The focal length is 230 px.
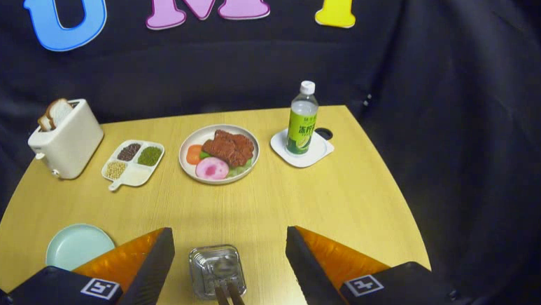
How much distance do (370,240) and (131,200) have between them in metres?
0.530

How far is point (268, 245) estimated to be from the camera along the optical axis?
396mm

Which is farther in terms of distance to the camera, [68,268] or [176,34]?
[176,34]

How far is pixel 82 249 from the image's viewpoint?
1.049ft

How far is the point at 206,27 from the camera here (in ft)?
1.774

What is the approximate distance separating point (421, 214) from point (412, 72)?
69.3 centimetres

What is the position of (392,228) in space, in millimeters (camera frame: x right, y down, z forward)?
(270, 186, 423)

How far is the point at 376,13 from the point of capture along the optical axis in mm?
591

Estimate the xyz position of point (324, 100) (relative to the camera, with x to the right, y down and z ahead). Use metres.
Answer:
(0.217, -0.229, 0.866)

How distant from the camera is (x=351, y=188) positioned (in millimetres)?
503

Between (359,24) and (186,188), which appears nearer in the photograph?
(186,188)

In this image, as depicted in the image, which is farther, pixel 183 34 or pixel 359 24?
pixel 359 24

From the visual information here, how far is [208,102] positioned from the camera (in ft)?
2.462

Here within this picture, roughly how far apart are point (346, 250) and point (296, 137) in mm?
418

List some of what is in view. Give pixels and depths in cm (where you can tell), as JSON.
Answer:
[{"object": "white coaster", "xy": [317, 148], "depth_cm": 58.5}, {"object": "white toaster", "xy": [67, 138], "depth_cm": 42.5}, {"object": "green bottle", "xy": [302, 122], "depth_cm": 47.9}, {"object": "wire cutlery holder", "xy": [215, 268]}, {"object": "divided snack dish", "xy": [134, 163], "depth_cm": 52.2}, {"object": "pale green plate", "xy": [78, 245], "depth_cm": 32.3}]

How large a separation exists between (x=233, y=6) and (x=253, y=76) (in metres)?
0.272

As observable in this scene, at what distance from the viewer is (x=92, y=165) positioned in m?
0.526

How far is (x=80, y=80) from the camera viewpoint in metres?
0.537
